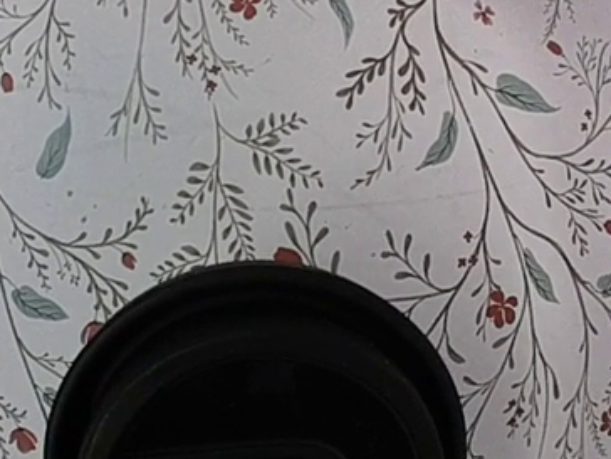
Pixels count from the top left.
[request] Check if the surface at (537, 217) is closer to camera than the takeout coffee at pixel (255, 451).
1: Yes
2: No
[reply] 2
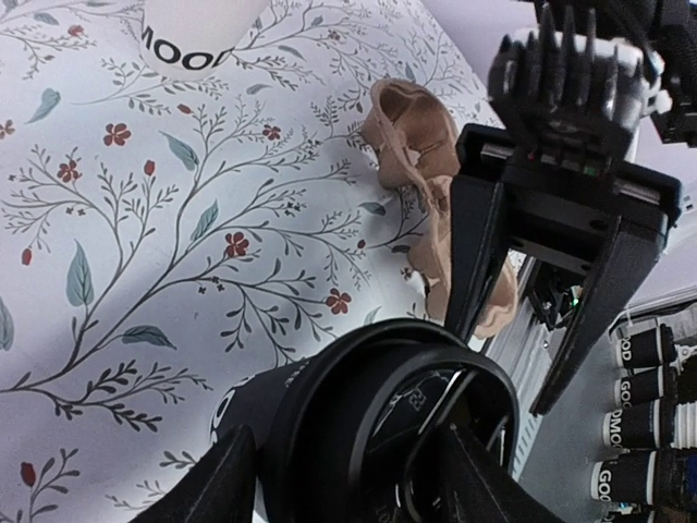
[request] Check if the surface at (496, 95) is closer to camera than the white cup at pixel (191, 33).
1: No
2: Yes
[reply] 2
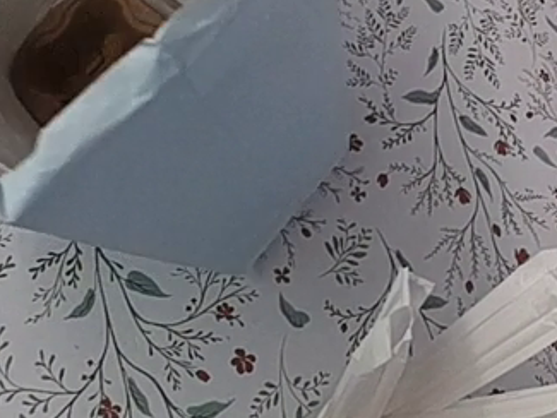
[request] Check if the surface at (448, 410) is closer to camera than the surface at (359, 245).
1: No
2: Yes
[reply] 2
